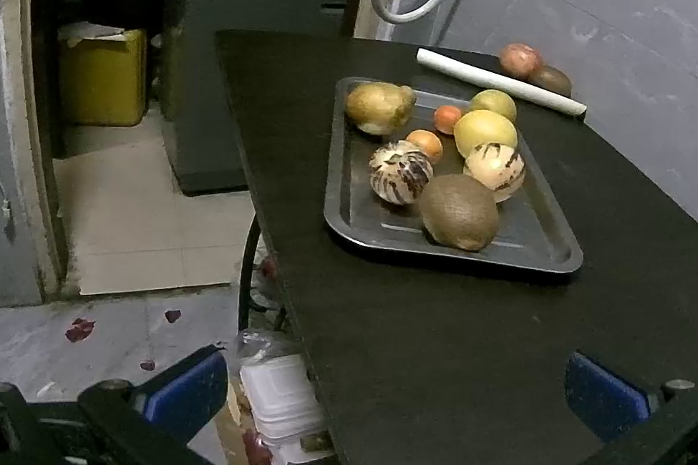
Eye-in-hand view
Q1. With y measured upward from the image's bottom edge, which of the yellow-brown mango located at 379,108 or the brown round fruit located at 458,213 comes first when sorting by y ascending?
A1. the brown round fruit

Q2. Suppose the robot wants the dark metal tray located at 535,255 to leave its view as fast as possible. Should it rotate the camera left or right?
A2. left

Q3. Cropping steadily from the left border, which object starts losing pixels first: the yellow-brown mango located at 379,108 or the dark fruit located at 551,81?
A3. the yellow-brown mango

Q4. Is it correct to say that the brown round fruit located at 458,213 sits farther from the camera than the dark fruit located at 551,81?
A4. no

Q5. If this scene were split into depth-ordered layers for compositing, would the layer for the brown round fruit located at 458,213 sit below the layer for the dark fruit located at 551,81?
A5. no

